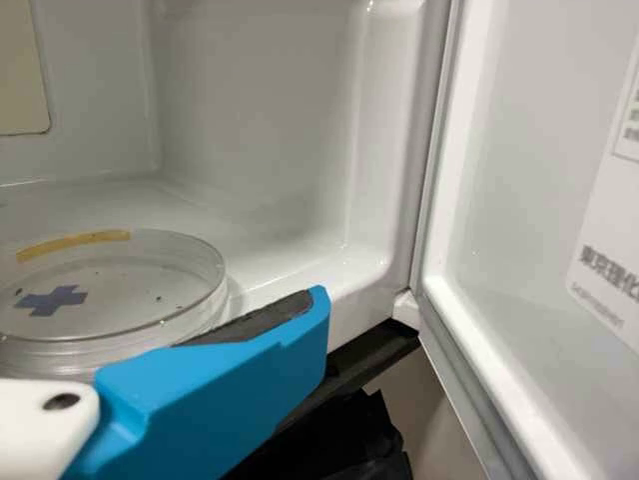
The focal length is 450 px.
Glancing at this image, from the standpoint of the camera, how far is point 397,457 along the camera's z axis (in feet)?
0.764

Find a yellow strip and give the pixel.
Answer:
(73, 241)

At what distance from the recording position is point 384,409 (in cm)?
25.1

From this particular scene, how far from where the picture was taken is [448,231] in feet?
0.754

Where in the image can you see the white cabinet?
(271, 131)

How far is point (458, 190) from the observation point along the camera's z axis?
0.222 meters

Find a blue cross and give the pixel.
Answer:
(50, 301)

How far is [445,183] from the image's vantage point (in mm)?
223

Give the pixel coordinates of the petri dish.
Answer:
(131,275)

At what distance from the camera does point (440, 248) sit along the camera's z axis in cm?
23.3

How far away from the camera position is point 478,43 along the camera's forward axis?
201 mm
